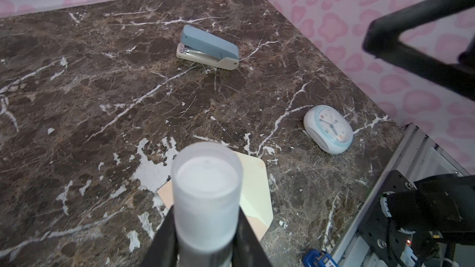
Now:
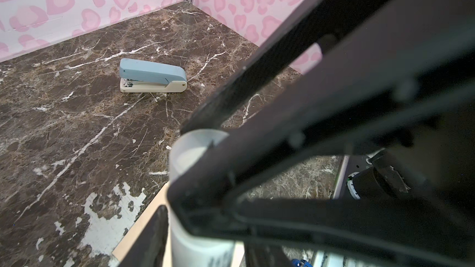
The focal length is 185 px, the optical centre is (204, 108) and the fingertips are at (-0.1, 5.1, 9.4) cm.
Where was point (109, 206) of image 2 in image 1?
[157, 153]
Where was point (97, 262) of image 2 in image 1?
[144, 195]
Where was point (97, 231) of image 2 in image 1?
[145, 171]
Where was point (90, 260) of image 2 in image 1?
[138, 192]
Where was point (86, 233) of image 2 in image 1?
[137, 169]
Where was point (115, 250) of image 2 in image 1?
[159, 191]
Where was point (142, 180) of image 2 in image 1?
[186, 139]
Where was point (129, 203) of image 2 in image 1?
[174, 156]
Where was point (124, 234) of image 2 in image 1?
[167, 180]
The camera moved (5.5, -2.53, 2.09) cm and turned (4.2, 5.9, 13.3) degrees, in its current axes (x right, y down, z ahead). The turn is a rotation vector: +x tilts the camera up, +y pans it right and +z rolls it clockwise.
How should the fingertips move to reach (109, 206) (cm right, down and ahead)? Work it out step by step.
Match in image 1: (157, 153)
Lens distortion: small
Corrected for the turn = (157, 153) rotated by (-4.2, -5.9, -13.3) degrees = (149, 182)
Shift in x = 149 - 109 = 40 px
Pixels from centre = 149 - 204 = -55 px
Depth = (focal length * move right - pixels from centre * move ahead) / shift = (185 * 5.5 - (-55) * 2.09) / 40 = (1017.5 - (-114.95)) / 40 = 1132.45 / 40 = 28.3 cm
Right of the camera ≈ -14.4 cm
Down from the camera ≈ 14.0 cm
Offset = (right, down, depth) - fingertips = (-14.4, 14.0, 28.3) - (-0.1, 5.1, 9.4) = (-14.3, 8.9, 18.9) cm
Between the fingers? no
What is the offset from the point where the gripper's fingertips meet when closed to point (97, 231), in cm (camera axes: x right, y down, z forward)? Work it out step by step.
Match in image 1: (145, 171)
Lens distortion: small
Corrected for the turn = (145, 171) rotated by (-4.2, -5.9, -13.3) degrees = (140, 204)
Shift in x = 140 - 97 = 43 px
Pixels from centre = 140 - 204 = -64 px
Depth = (focal length * move right - pixels from centre * move ahead) / shift = (185 * 5.5 - (-64) * 2.09) / 43 = (1017.5 - (-133.76)) / 43 = 1151.26 / 43 = 26.8 cm
Right of the camera ≈ -15.6 cm
Down from the camera ≈ 16.7 cm
Offset = (right, down, depth) - fingertips = (-15.6, 16.7, 26.8) - (-0.1, 5.1, 9.4) = (-15.5, 11.6, 17.4) cm
Between the fingers? no
